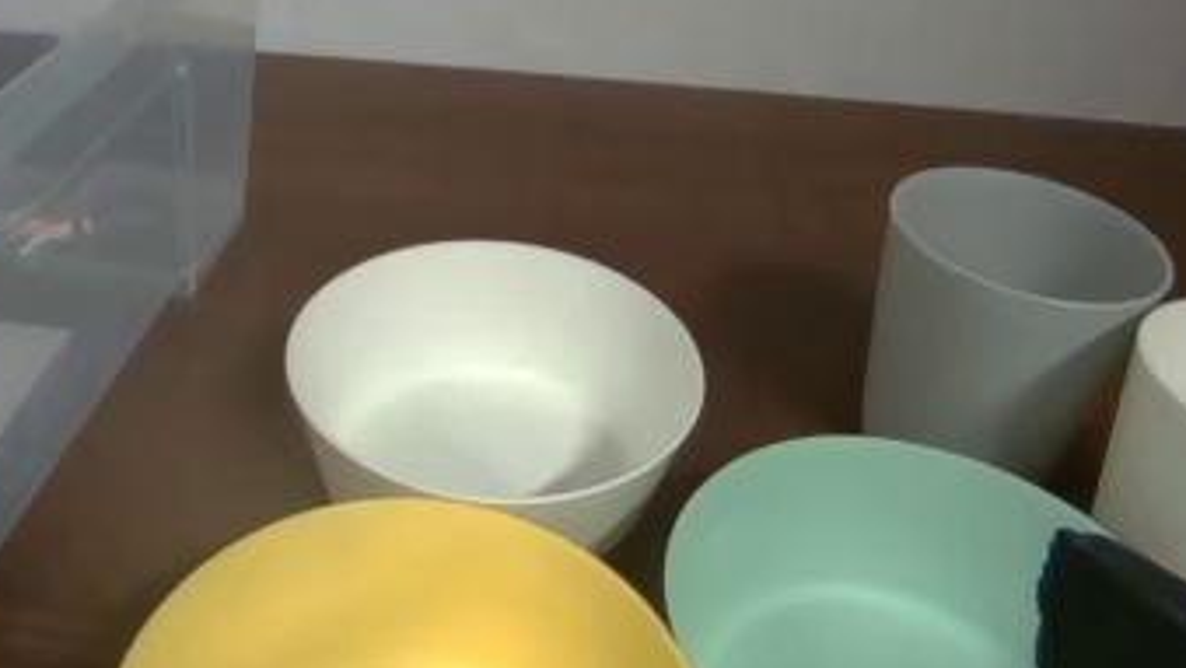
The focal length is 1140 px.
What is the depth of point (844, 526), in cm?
30.4
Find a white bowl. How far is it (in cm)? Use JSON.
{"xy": [495, 368], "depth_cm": 38.0}
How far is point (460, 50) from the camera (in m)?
0.620
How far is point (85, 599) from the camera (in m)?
0.302
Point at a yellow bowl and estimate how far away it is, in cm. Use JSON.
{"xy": [400, 666], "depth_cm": 27.9}
